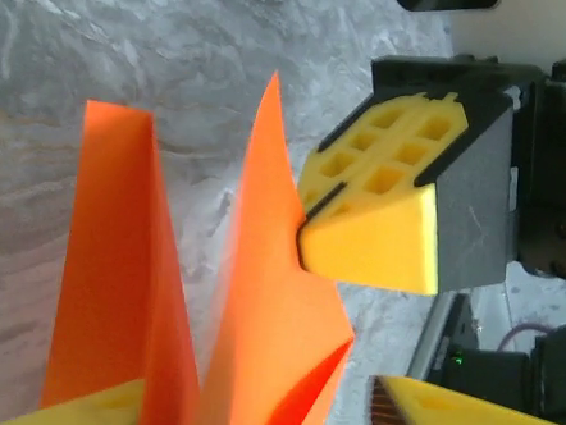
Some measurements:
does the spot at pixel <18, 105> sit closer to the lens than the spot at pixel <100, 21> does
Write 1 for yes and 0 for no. 1
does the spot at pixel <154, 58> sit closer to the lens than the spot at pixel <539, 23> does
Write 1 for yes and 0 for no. 0
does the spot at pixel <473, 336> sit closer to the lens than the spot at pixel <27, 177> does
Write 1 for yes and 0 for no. 0
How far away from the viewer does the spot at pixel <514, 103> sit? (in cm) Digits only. 14.7
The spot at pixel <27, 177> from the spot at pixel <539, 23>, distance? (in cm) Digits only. 16.2
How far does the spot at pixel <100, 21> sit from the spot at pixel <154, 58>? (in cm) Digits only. 2.5
